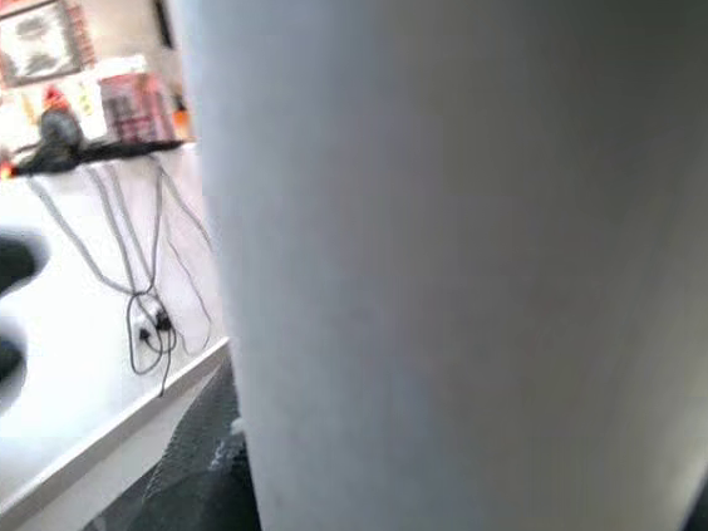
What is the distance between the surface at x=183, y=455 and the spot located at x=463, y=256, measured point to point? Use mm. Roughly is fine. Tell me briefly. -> About 45 mm, straight-line.
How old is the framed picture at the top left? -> Can't tell from the photo
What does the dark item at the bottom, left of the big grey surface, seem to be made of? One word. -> Fabric
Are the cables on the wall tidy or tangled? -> Tangled and looped together
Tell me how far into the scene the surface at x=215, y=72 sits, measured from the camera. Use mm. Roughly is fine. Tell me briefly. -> Somewhere near 47 mm.
